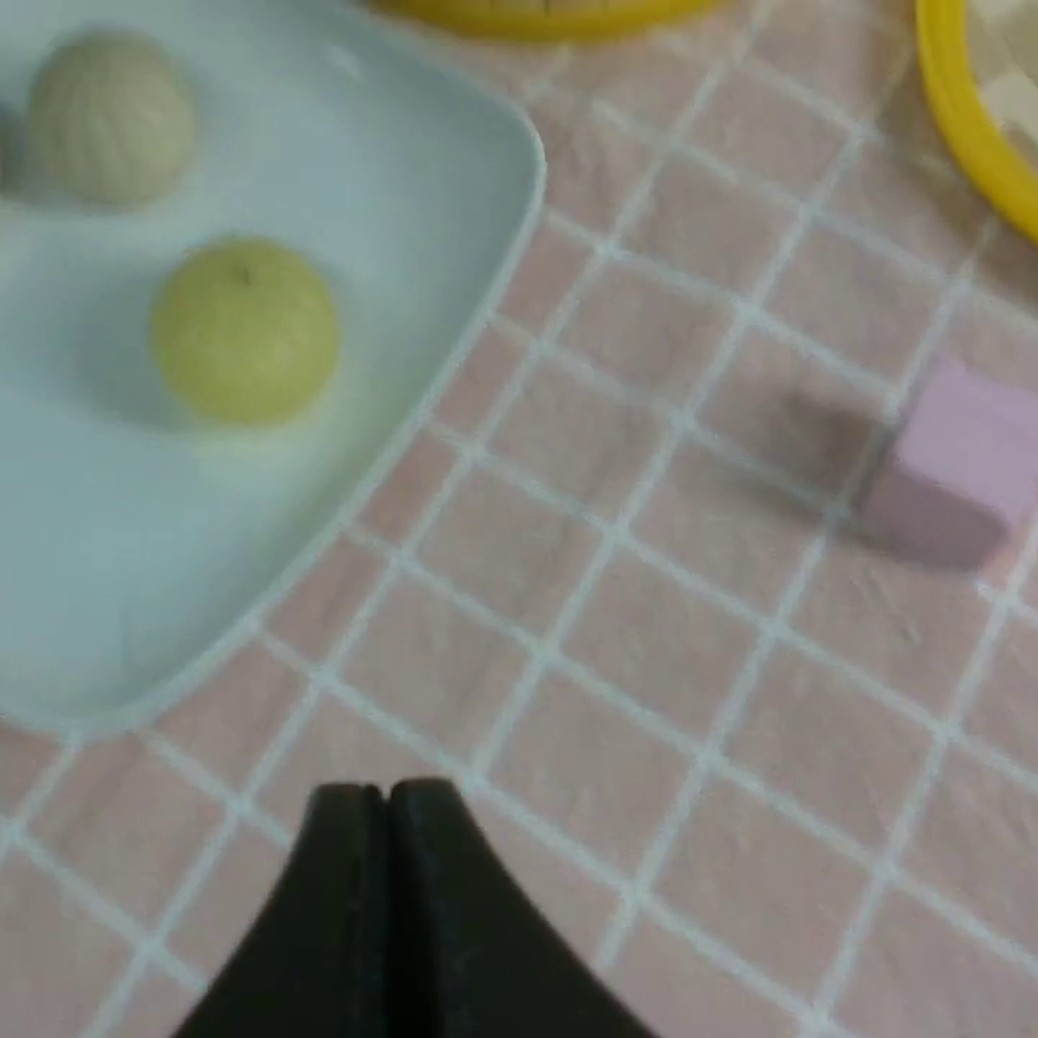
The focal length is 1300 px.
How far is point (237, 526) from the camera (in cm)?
38.7
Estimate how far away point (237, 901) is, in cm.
34.8
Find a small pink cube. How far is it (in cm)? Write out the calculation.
Location: (950, 499)
Endpoints: (919, 559), (1007, 385)
Apparent size = √((1007 − 919)² + (559 − 385)²) = 195 px
Physical size ≈ 5.1 cm
Distance from the camera = focal length × physical size / apparent size = 1300 × 5.1 / 195 = 34.0 cm
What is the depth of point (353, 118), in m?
0.438
